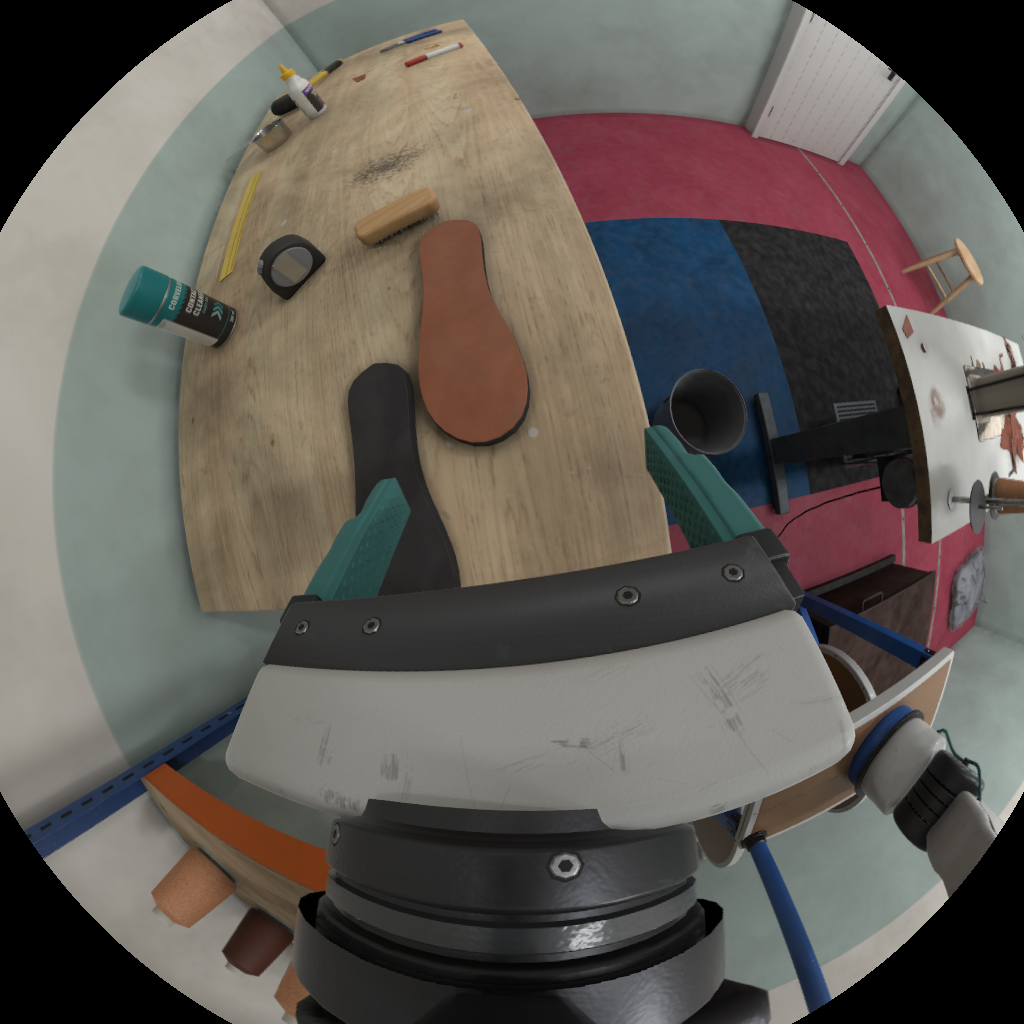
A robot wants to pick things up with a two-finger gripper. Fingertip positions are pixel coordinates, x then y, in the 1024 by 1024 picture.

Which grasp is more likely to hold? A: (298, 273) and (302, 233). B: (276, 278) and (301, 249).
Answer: A

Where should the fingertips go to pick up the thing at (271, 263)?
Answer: [[264, 291], [314, 237]]

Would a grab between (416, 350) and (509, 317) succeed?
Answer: Yes

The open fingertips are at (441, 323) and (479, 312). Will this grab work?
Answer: No

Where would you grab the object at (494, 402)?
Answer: [[414, 337], [506, 303]]

